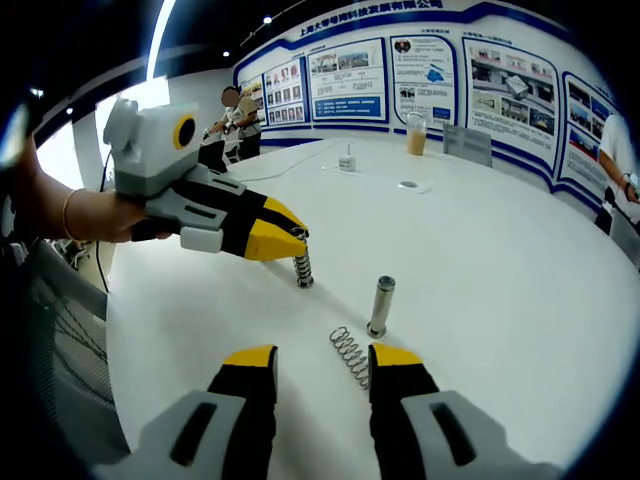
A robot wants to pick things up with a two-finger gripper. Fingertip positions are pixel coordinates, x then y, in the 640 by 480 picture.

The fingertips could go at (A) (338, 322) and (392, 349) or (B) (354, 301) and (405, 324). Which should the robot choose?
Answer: B

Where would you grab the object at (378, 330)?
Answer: [[364, 323], [393, 298]]

